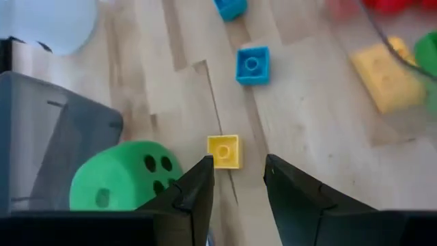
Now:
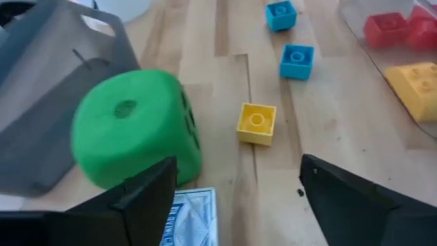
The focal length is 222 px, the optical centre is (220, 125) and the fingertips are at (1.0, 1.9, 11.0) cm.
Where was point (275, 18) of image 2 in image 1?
[223, 9]
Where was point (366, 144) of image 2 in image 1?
[332, 149]
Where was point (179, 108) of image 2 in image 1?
[147, 178]
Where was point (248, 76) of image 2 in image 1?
[211, 88]
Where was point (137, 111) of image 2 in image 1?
[113, 200]
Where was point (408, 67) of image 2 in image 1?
[370, 56]
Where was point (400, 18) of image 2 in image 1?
out of view
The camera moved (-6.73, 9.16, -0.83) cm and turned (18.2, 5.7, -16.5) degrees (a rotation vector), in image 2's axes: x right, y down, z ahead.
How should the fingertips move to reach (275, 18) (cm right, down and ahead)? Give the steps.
Match in image 1: (223, 9)
Lens distortion: small
Without the rotation = (223, 9) rotated by (-18.2, -5.7, 16.5) degrees = (222, 90)
Disparity in y = 90 - 18 = 72 px
Pixels from centre = 90 - 125 = -35 px
Depth = (focal length · move down - pixels from centre · move ahead) / disparity = (222 · 9.16 - (-35) · (-0.83)) / 72 = (2033.52 - 29.05) / 72 = 2004.47 / 72 = 27.8 cm
Right of the camera = (x - centre x) · depth / focal length = (275 - 220) · 27.8 / 222 = 6.9 cm
Down from the camera = (y - centre y) · depth / focal length = (18 - 125) · 27.8 / 222 = -13.4 cm
Offset = (right, down, depth) - fingertips = (6.9, -13.4, 27.8) - (1.0, 1.9, 11.0) = (5.9, -15.3, 16.8) cm
Is that point where the fingertips would close? no
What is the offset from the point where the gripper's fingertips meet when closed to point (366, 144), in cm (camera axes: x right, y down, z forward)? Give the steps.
Match in image 1: (332, 149)
Lens distortion: small
Without the rotation = (332, 149) rotated by (-18.2, -5.7, 16.5) degrees = (294, 253)
Disparity in y = 253 - 144 = 109 px
Pixels from centre = 253 - 125 = 128 px
Depth = (focal length · move down - pixels from centre · move ahead) / disparity = (222 · 9.16 - 128 · (-0.83)) / 109 = (2033.52 - (-106.24)) / 109 = 2139.76 / 109 = 19.6 cm
Right of the camera = (x - centre x) · depth / focal length = (366 - 220) · 19.6 / 222 = 12.9 cm
Down from the camera = (y - centre y) · depth / focal length = (144 - 125) · 19.6 / 222 = 1.7 cm
Offset = (right, down, depth) - fingertips = (12.9, 1.7, 19.6) - (1.0, 1.9, 11.0) = (11.9, -0.2, 8.6) cm
Is that point where the fingertips would close? no
